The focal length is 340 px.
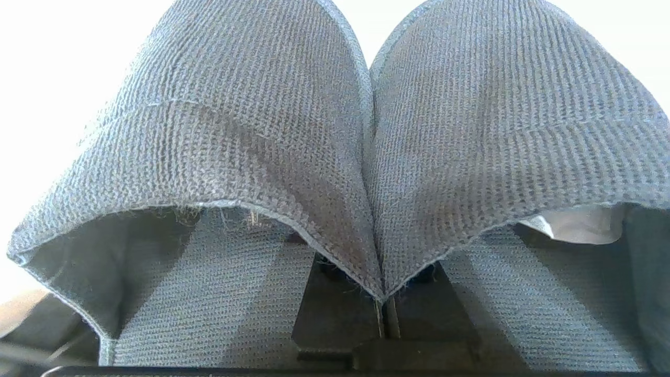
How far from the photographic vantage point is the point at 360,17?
0.39 meters

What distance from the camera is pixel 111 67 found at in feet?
1.44
